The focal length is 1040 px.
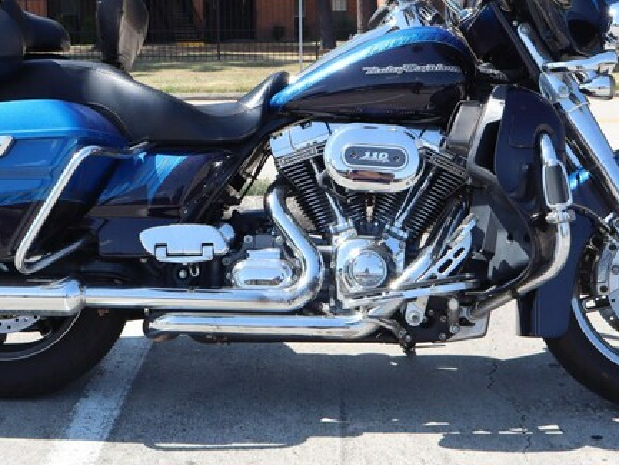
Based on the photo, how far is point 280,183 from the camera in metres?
3.80

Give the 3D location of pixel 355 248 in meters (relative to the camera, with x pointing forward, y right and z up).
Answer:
(3.63, 0.16, -0.05)

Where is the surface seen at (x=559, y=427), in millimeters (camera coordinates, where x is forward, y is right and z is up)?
(3865, 896, -695)

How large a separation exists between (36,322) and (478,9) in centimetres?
203

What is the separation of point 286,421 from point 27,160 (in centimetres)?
134

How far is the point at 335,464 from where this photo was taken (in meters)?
3.55

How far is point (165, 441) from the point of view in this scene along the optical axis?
3.73 meters

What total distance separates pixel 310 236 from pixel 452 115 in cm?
68

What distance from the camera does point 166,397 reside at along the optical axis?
4.16 m

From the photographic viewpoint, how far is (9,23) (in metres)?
3.80

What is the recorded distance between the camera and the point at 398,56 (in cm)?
366

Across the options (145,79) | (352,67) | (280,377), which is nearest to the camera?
(352,67)

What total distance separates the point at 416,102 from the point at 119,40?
1.20m

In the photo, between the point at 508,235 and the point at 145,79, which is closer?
the point at 508,235

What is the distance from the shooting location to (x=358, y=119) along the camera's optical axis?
3.72 m

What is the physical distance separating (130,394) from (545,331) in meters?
1.63

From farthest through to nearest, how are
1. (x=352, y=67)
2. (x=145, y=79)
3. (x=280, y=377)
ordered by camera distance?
(x=145, y=79), (x=280, y=377), (x=352, y=67)

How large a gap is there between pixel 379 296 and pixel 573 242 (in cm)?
72

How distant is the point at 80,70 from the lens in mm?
3936

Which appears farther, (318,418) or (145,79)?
(145,79)

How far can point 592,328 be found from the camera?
3.93 metres

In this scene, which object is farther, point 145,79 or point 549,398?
point 145,79

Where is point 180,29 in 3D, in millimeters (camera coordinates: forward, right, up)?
(41826, -5226, 8247)
